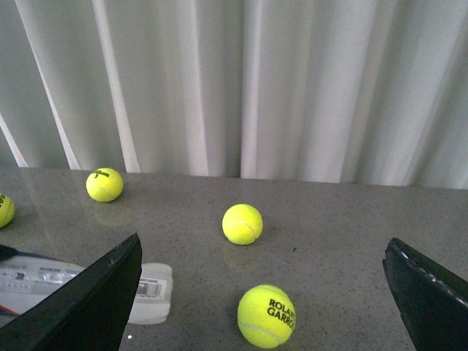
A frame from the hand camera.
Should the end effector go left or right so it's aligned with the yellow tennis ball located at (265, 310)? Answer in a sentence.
Horizontally, the yellow tennis ball located at (265, 310) is offset from the gripper to the right.
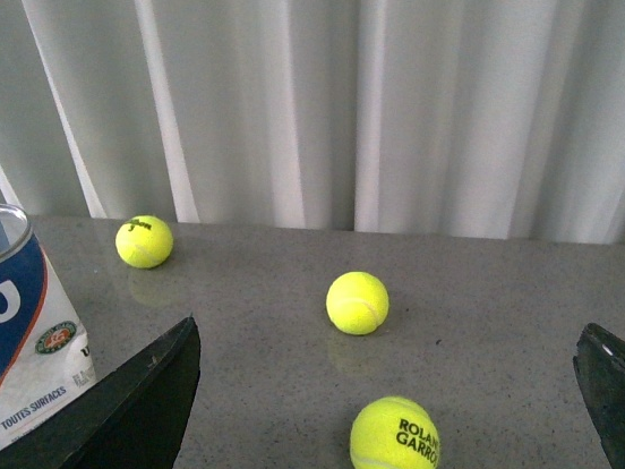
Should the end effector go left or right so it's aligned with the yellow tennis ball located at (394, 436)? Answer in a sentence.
Horizontally, the yellow tennis ball located at (394, 436) is offset from the gripper to the right.
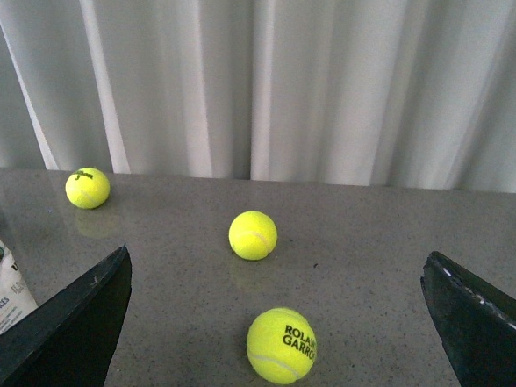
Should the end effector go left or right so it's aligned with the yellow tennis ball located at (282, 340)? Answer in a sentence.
Horizontally, the yellow tennis ball located at (282, 340) is offset from the gripper to the right.
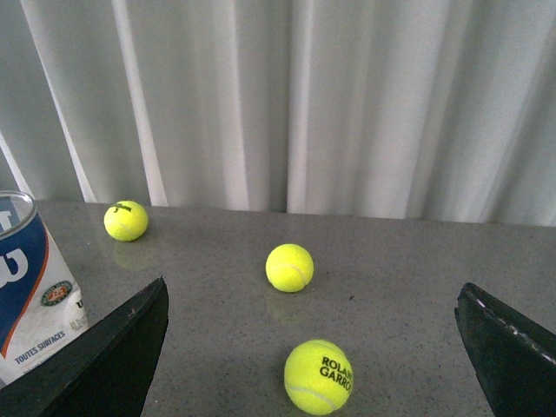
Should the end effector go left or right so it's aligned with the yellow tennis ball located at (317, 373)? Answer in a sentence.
Horizontally, the yellow tennis ball located at (317, 373) is offset from the gripper to the right.
